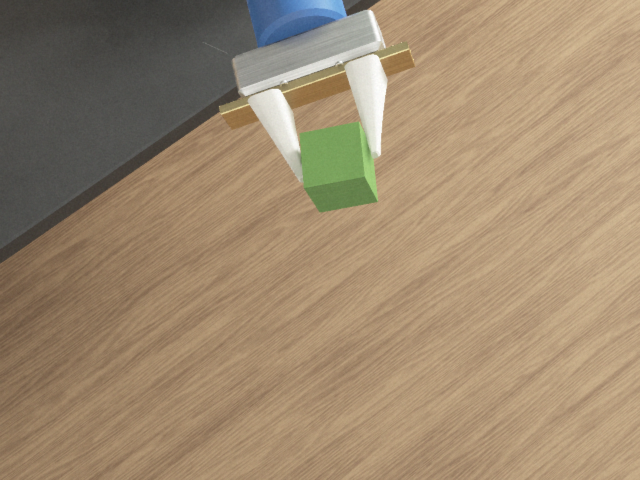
**Please estimate how far the spot at pixel (145, 422) lies from the spot at pixel (413, 23). Measure in inches. Reply in plain English.**
The segment joining the spot at pixel (145, 422) and the spot at pixel (413, 23) has a length of 30.2in.

**Okay, the spot at pixel (145, 422) versus the block at pixel (338, 167): which one's closer to the camera? Reply in plain English.**
Looking at the spot at pixel (145, 422) and the block at pixel (338, 167), what sits nearer the lens is the block at pixel (338, 167).

**Taking 30in as the threshold, is the spot at pixel (533, 39) beyond it from the camera? Return a boolean.**
True

**The spot at pixel (143, 342) or the spot at pixel (261, 23), which one's closer? Reply in plain English.**
Checking the spot at pixel (261, 23) against the spot at pixel (143, 342), the one with less depth is the spot at pixel (261, 23).

**Please tell me whether the spot at pixel (324, 77) or the spot at pixel (413, 23) is farther from the camera. Reply in plain English.**
When the spot at pixel (324, 77) and the spot at pixel (413, 23) are compared by camera distance, the farther is the spot at pixel (413, 23).

**How much distance separates the camera from the spot at pixel (236, 107)? Measure in inches. Reply in plain English.**
Measured from the camera, the spot at pixel (236, 107) is 26.2in away.

